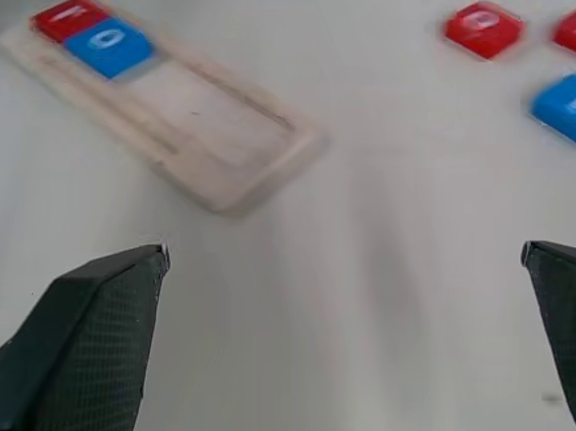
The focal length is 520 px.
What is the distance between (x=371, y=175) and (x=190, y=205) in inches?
3.08

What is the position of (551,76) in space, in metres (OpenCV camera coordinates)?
(0.133, -0.071, 0.256)

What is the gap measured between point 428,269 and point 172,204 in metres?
0.110

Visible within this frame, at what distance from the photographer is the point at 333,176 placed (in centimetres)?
22.5

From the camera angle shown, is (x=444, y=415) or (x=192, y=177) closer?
(x=444, y=415)

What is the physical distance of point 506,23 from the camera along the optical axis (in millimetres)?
277

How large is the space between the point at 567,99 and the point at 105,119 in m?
0.221

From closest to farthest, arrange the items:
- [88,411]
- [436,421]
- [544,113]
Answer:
[88,411]
[436,421]
[544,113]

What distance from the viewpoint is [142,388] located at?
90mm

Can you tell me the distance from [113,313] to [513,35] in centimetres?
26.6

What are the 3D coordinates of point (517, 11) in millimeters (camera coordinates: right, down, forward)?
(133, -119, 296)

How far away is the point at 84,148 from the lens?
10.02 inches

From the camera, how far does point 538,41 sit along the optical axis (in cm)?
27.5

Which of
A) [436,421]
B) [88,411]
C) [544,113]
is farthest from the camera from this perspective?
[544,113]

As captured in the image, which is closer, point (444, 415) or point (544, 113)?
point (444, 415)

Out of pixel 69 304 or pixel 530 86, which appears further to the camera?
pixel 530 86

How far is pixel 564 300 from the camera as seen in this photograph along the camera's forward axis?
3.37 inches

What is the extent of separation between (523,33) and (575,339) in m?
0.247

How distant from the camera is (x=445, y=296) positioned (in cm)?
18.3

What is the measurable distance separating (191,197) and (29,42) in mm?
163

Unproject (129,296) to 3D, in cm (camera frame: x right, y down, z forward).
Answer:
(-2.5, 1.3, 8.5)

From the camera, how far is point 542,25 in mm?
284

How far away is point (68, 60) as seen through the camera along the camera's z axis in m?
0.300
